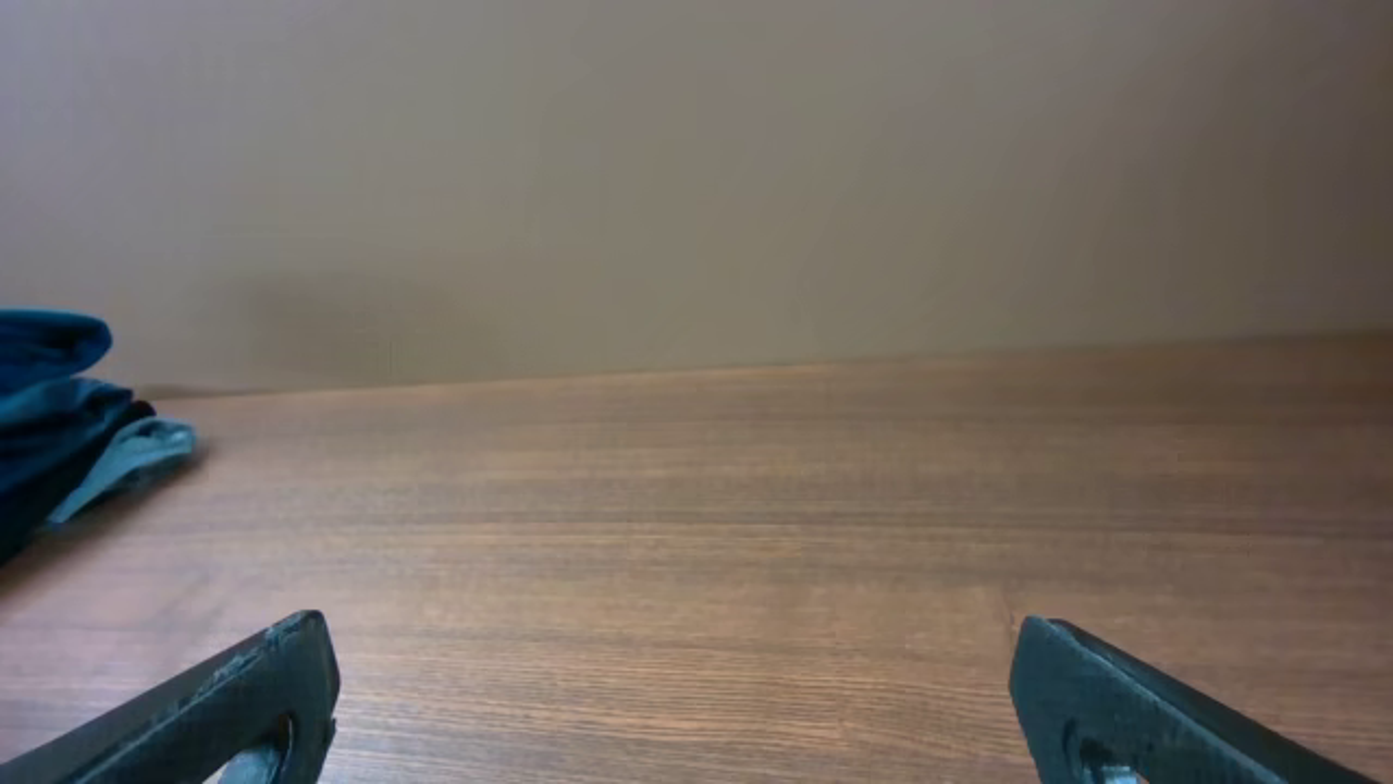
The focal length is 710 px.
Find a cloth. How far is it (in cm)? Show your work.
Location: (55, 340)
Endpoints: (55, 312), (55, 377)
Size in the image = 377 - 312 = 65 px
Real size ≈ 5.3 cm
Distance from the camera = focal length * real size / size in the image = 710 * 5.3 / 65 = 57.9 cm
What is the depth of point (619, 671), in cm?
33.7
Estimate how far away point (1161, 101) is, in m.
0.484
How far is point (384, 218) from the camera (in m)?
0.617
